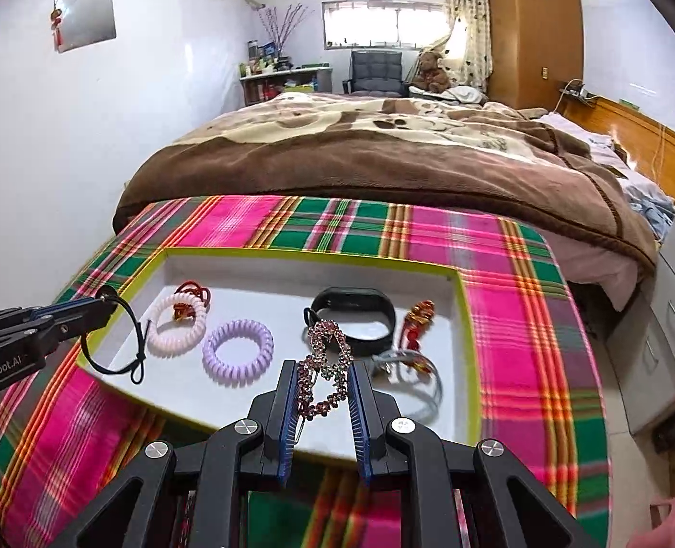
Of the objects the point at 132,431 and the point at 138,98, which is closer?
the point at 132,431

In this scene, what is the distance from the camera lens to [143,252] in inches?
12.67

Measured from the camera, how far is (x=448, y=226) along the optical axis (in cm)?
32.6

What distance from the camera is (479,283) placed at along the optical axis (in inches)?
10.00

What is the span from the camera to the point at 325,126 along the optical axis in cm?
87.8

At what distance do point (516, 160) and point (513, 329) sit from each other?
2.513ft

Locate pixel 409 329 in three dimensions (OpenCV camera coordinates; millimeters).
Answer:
(52, 39, 207)

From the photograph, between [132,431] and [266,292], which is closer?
[132,431]

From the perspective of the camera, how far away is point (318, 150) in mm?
719

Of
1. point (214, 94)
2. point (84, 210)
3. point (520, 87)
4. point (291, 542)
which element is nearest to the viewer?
point (291, 542)

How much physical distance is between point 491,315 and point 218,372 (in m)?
0.220

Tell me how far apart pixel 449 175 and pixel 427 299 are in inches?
19.35

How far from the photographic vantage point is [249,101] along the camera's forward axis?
231.7 centimetres

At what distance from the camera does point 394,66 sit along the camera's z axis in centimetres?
211.5

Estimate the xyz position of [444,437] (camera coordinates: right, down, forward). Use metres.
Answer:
(0.067, 0.097, 0.150)

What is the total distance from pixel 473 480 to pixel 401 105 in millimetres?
1413

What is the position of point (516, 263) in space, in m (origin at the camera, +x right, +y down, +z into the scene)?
(0.192, -0.015, 0.274)

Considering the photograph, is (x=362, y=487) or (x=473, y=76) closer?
(x=362, y=487)

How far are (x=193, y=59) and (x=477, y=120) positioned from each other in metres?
1.906

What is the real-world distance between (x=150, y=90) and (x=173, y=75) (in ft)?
0.801

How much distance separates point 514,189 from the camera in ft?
1.913

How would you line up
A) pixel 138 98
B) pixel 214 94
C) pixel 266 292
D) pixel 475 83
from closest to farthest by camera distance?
pixel 266 292 < pixel 138 98 < pixel 214 94 < pixel 475 83

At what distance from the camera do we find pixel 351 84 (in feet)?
7.341
